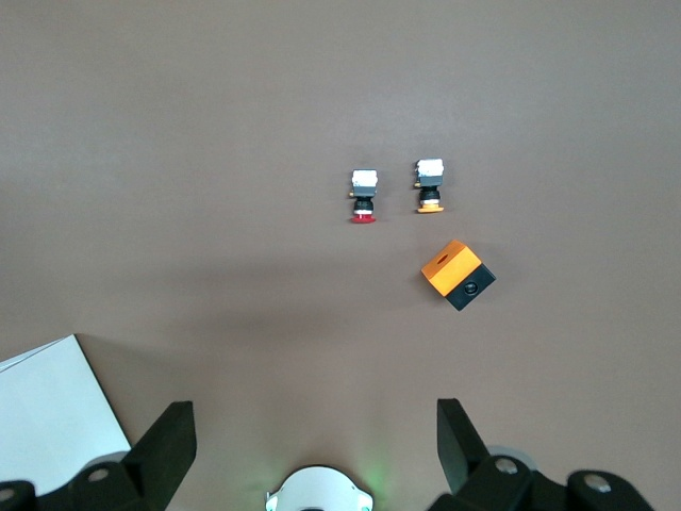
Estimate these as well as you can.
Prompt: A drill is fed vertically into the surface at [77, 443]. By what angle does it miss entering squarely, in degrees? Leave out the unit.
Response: 87

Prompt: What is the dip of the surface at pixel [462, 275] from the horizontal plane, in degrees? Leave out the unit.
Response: 1

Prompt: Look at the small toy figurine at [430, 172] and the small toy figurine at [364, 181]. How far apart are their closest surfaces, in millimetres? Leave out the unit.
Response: 57

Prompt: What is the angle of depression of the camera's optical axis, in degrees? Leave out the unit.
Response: 80

